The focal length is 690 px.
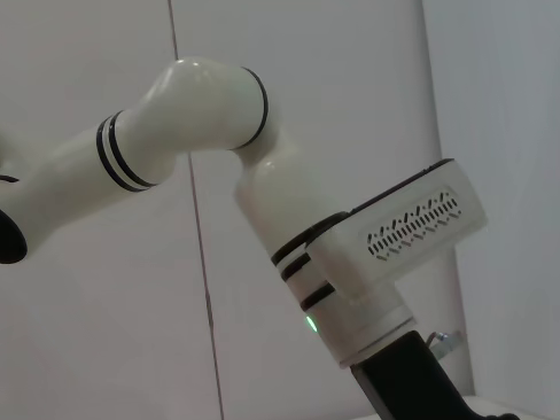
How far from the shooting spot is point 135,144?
18.30 inches

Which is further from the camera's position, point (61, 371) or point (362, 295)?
point (61, 371)

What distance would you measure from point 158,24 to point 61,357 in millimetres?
459

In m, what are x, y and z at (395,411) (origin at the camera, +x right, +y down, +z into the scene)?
(0.073, 0.129, 0.447)

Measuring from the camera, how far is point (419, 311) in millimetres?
1068

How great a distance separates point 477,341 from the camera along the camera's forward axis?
1.051 metres

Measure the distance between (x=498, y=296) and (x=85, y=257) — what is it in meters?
0.568

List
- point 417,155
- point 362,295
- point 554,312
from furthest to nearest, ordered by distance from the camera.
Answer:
1. point 417,155
2. point 554,312
3. point 362,295

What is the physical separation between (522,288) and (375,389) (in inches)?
21.27

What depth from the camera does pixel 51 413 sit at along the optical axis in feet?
2.951

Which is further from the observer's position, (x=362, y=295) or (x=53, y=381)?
(x=53, y=381)

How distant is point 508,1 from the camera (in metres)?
0.853

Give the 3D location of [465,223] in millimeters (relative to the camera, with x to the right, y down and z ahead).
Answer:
(118, 8, 450)

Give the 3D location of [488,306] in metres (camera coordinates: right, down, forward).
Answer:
(0.298, 0.139, 1.013)

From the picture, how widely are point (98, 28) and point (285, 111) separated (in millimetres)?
277

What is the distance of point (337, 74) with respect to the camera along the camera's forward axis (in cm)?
101.5

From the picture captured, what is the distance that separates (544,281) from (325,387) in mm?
342

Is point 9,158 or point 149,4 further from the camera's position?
point 149,4

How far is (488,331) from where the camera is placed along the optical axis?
1022 mm

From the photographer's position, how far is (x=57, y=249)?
900 mm

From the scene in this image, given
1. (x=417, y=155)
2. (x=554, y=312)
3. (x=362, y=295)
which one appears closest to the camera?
(x=362, y=295)

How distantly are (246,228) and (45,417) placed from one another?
0.362 m

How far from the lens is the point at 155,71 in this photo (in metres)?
0.931
